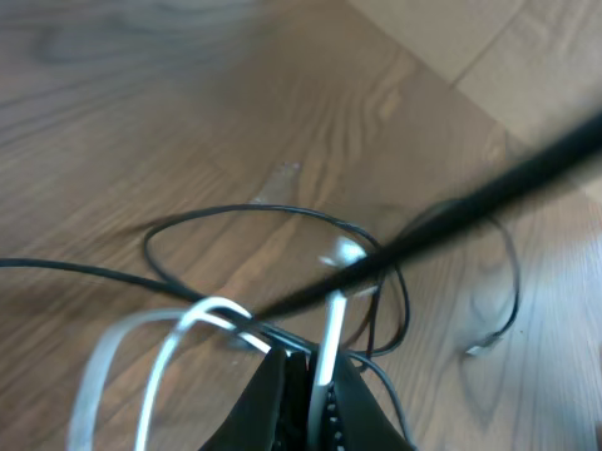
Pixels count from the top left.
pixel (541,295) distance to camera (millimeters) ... 482
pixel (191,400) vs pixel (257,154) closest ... pixel (191,400)
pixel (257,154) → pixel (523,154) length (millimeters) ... 546
